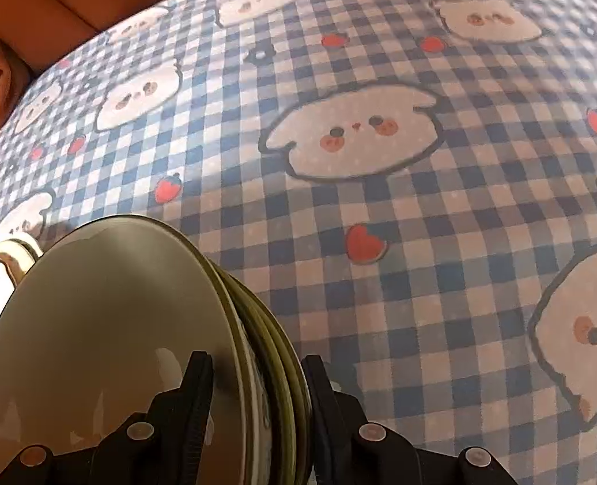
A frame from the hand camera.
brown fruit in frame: No.
the checked cloth at [457, 202] distance from lens (millimetres): 184
distance from camera to pixel [379, 31] (millimetres): 254
bowls in view: Yes.
